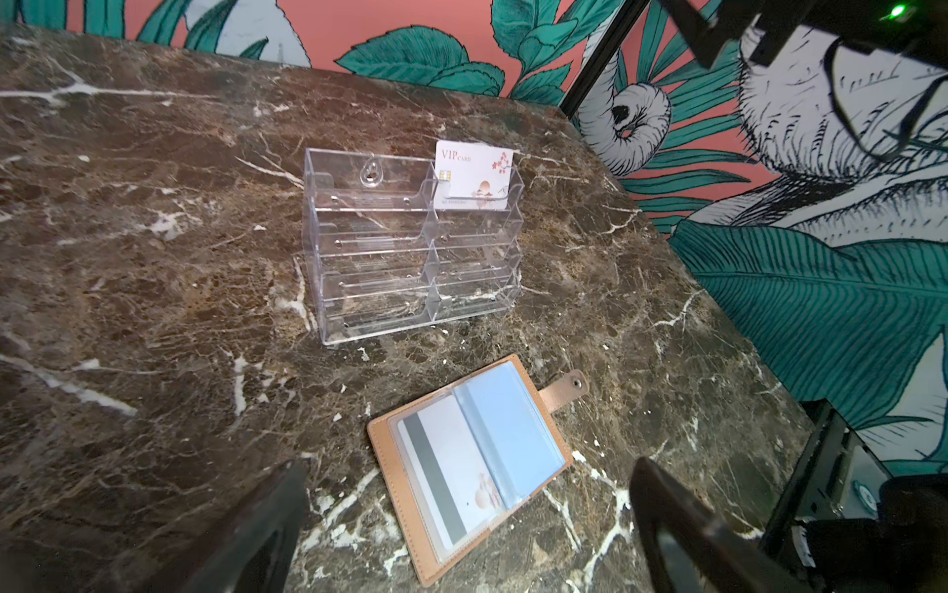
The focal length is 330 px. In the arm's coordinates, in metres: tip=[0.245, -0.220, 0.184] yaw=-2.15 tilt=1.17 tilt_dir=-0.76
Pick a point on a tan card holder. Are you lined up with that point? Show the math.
Tan card holder: pixel (571, 388)
Going straight down, the gripper lands at: (355, 530)
Offset right in the image ≈ 0.176 m
Offset up in the image ≈ 0.107 m
Image right, in the arm's axes = (cos(yaw), sin(yaw)) = (cos(-2.15), sin(-2.15)) = (-0.547, -0.837)
Image up, in the arm's axes = (-sin(yaw), cos(yaw)) = (0.837, -0.547)
Move = offset right × image right + offset up × image up = 0.176 × (-0.547, -0.837) + 0.107 × (0.837, -0.547) = (-0.007, -0.206) m
Target = tip + move = (0.245, -0.220) + (-0.007, -0.206) = (0.238, -0.426) m
Distance to move = √((-0.007)² + (-0.206)²) = 0.206 m
Lined up (within 0.02 m)? 0.206 ≥ 0.02, so no
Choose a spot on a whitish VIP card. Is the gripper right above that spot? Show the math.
Whitish VIP card: pixel (472, 167)
Going straight down, the gripper lands at: (355, 530)
Offset right in the image ≈ 0.041 m
Offset up in the image ≈ 0.260 m
Image right, in the arm's axes = (cos(yaw), sin(yaw)) = (cos(-2.15), sin(-2.15)) = (-0.547, -0.837)
Image up, in the arm's axes = (-sin(yaw), cos(yaw)) = (0.837, -0.547)
Move = offset right × image right + offset up × image up = 0.041 × (-0.547, -0.837) + 0.260 × (0.837, -0.547) = (0.195, -0.177) m
Target = tip + move = (0.245, -0.220) + (0.195, -0.177) = (0.440, -0.397) m
Distance to move = √(0.195² + (-0.177)²) = 0.263 m
Lined up (within 0.02 m)? 0.263 ≥ 0.02, so no
